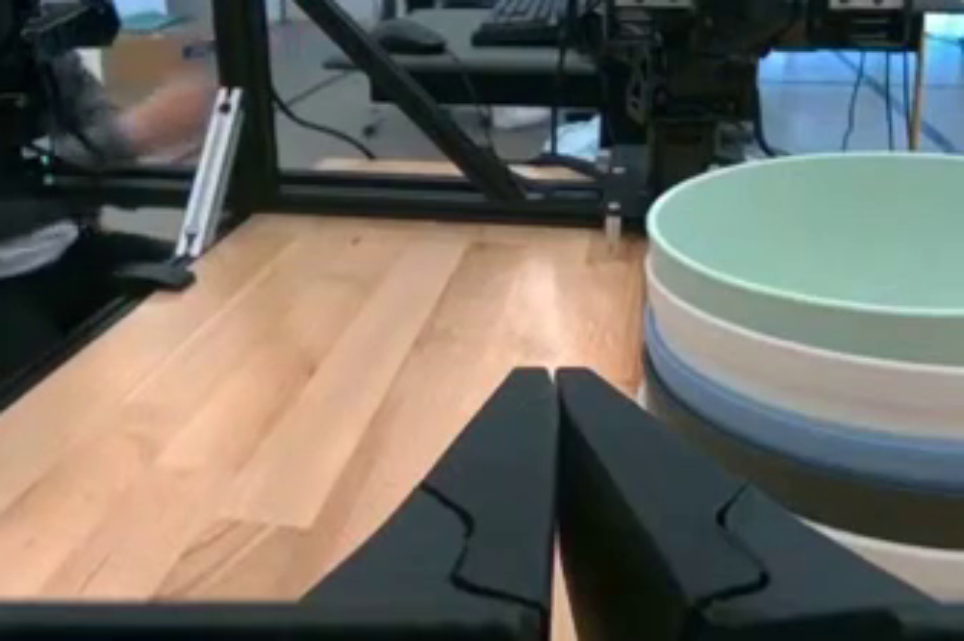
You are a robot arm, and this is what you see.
[request] What's the horizontal offset of the blue bowl at pixel (959, 466) from the tool tip in this view? [centimeters]
[reply] Right by 10.5cm.
[request] Teleop here — fingers closer to the pale mint green bowl at pixel (939, 261) or the white bowl at pixel (922, 399)?
[reply] The white bowl.
